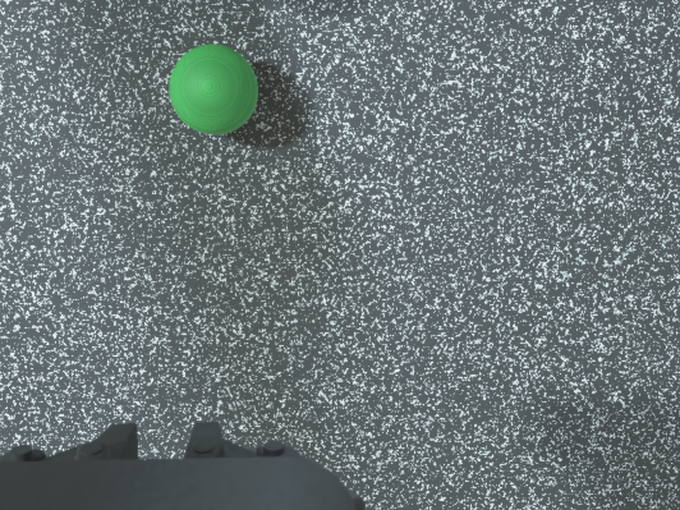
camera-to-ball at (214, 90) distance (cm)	27.4
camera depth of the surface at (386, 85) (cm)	31.9
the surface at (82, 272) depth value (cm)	32.1
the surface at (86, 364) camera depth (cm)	32.9
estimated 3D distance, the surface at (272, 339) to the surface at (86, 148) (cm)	13.1
